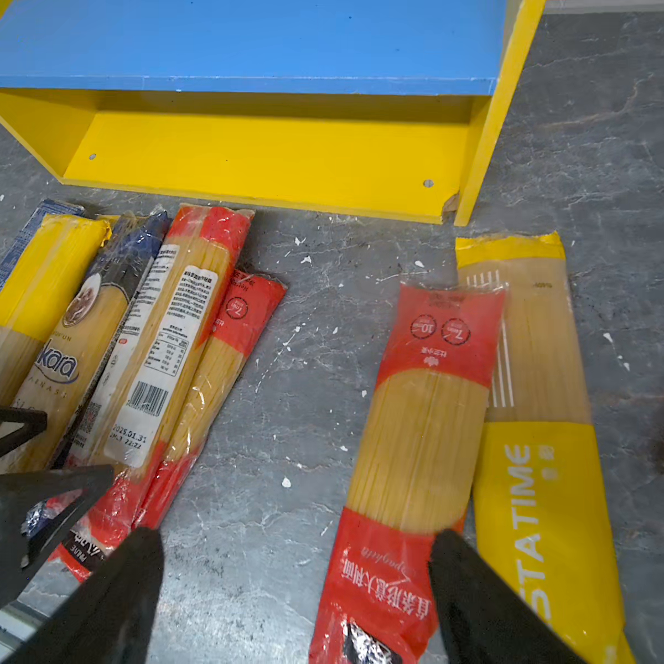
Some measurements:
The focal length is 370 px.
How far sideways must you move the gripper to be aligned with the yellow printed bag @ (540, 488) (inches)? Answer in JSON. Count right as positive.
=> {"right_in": 6.6}
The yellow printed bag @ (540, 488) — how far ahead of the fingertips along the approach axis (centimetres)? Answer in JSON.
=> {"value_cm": 11.6}
